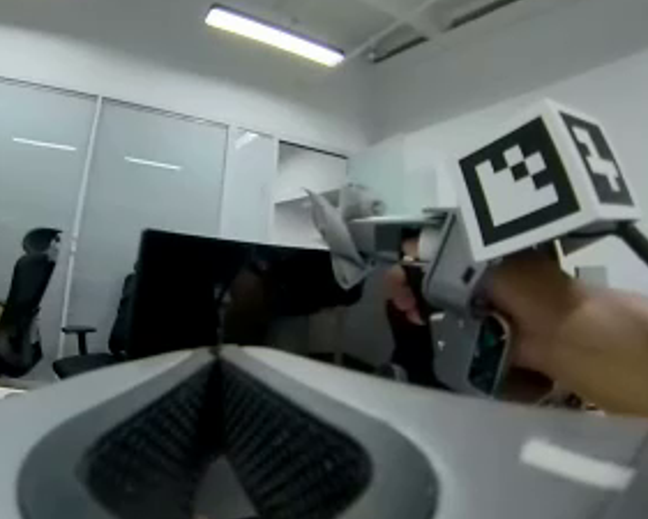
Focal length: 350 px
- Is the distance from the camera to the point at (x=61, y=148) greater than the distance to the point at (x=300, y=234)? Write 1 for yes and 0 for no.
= 0
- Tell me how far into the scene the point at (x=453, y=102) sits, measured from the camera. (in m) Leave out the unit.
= 3.15
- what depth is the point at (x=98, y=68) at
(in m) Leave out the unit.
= 2.09
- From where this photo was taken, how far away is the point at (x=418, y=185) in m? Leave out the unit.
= 3.42
